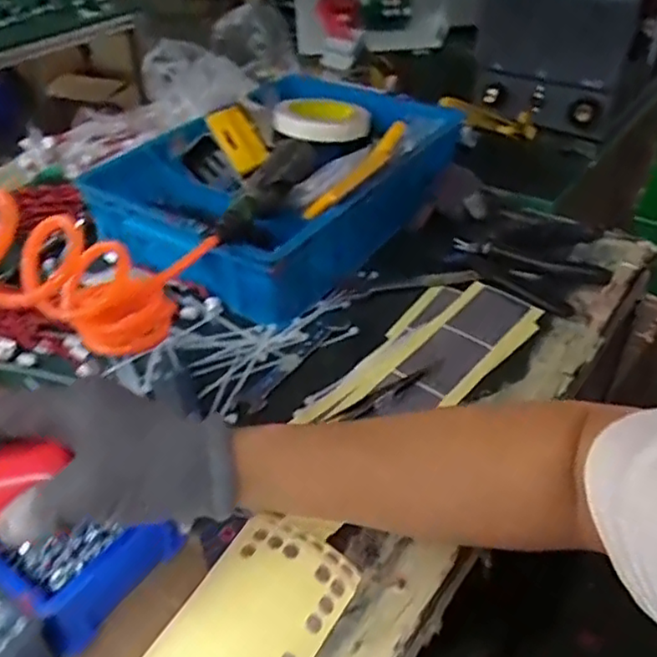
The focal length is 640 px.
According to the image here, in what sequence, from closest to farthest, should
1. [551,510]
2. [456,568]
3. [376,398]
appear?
[551,510]
[456,568]
[376,398]

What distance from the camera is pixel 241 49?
1.06 m

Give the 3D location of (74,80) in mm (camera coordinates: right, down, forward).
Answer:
(-974, -952, 2472)

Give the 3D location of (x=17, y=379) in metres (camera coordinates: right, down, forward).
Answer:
(-0.265, 0.043, 0.549)

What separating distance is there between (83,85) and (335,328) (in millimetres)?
2312

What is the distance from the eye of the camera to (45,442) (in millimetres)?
325

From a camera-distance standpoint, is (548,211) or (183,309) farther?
(548,211)

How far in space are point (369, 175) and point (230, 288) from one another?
7.03 inches

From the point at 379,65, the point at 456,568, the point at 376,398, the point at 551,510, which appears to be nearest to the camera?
the point at 551,510

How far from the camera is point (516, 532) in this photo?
1.129 feet

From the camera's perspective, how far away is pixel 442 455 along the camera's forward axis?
0.34 m

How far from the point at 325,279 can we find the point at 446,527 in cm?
36.2

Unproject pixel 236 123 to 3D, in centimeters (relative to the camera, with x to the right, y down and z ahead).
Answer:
(-10.6, -23.5, 73.7)

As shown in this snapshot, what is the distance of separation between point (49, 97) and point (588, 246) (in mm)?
2433

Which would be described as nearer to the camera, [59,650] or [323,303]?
[59,650]

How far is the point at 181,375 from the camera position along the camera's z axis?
0.54m

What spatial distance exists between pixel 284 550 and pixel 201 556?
0.06 metres

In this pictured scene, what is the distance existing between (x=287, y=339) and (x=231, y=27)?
67.5cm

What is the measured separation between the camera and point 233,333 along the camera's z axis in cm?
58.2

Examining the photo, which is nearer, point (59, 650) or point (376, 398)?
point (59, 650)

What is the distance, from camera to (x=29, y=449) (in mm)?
325

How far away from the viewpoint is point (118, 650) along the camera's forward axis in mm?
365

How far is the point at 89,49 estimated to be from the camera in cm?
236.5
